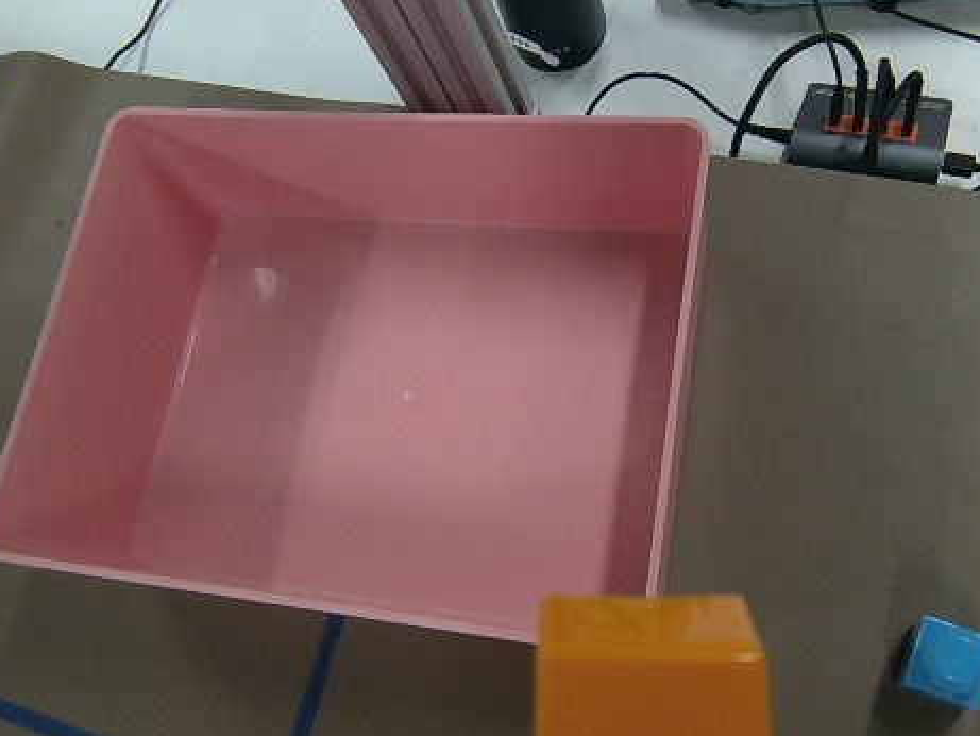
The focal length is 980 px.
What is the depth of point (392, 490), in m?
0.532
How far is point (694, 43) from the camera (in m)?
0.706
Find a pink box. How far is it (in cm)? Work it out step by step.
Location: (360, 364)
Opposite edges: (315, 607), (373, 116)
Span in the image = √((373 - 315)² + (607 - 116)²) = 494 px
True span ≈ 25.7 cm
Distance = focal length × true span / span in the image = 980 × 25.7 / 494 = 51.0 cm
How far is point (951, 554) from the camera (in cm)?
46.5
